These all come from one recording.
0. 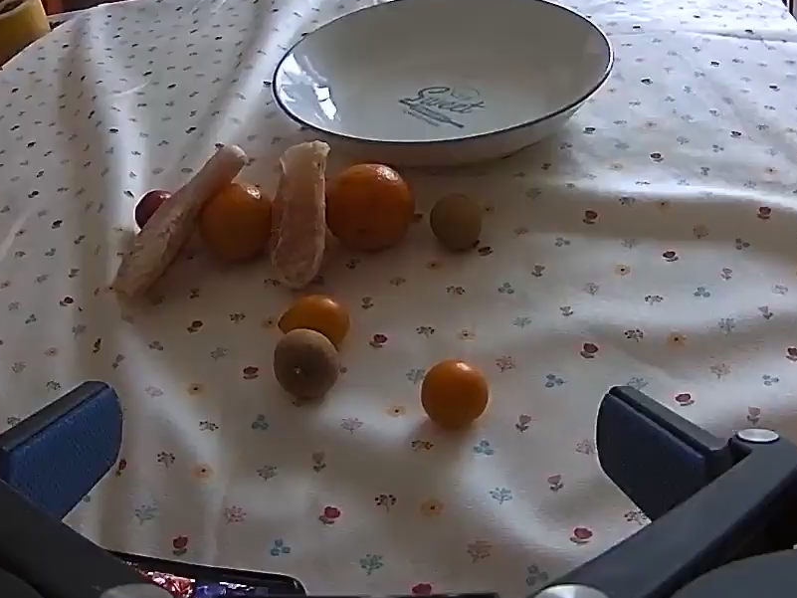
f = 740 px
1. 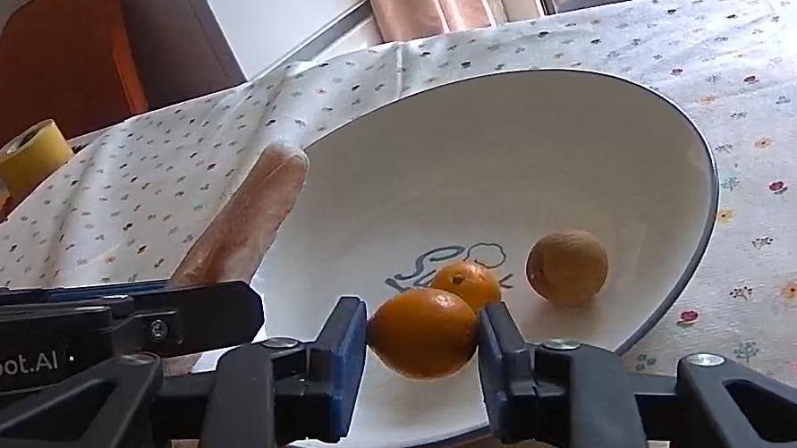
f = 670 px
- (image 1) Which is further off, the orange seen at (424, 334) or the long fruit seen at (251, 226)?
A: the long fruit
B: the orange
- A: the long fruit
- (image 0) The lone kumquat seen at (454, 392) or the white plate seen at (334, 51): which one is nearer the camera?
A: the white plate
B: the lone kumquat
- B: the lone kumquat
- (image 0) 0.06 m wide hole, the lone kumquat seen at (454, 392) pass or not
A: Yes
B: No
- A: Yes
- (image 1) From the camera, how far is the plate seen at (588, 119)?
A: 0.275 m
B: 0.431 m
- A: 0.275 m
